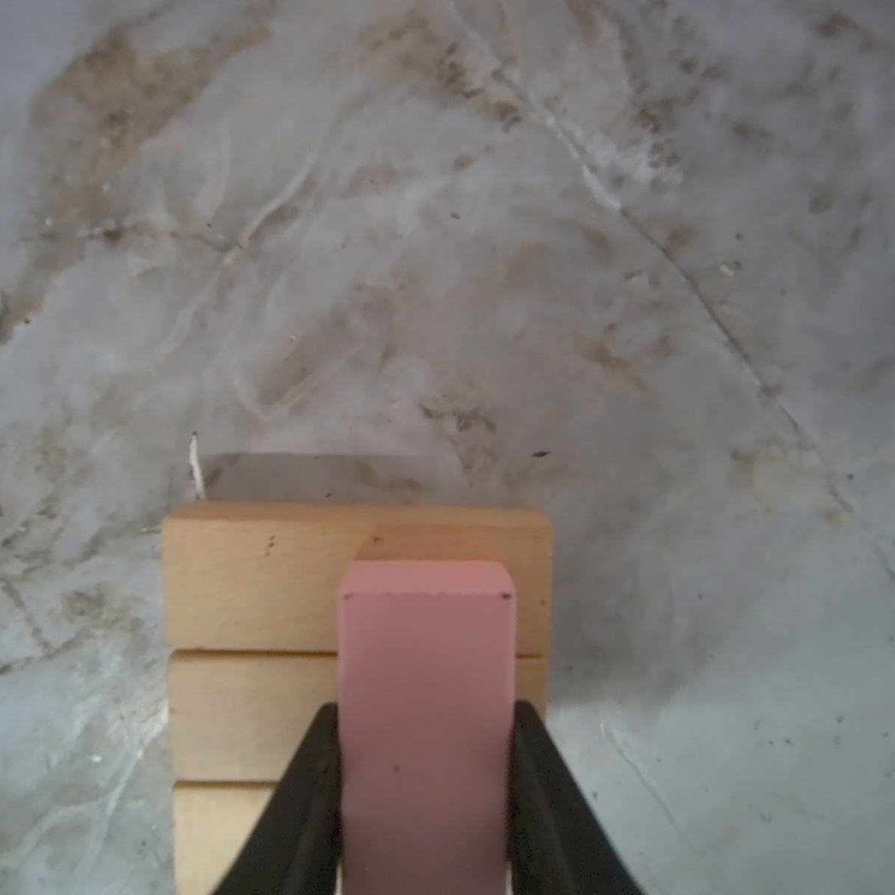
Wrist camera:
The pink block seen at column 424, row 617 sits 3 cm from the gripper's fingertips.
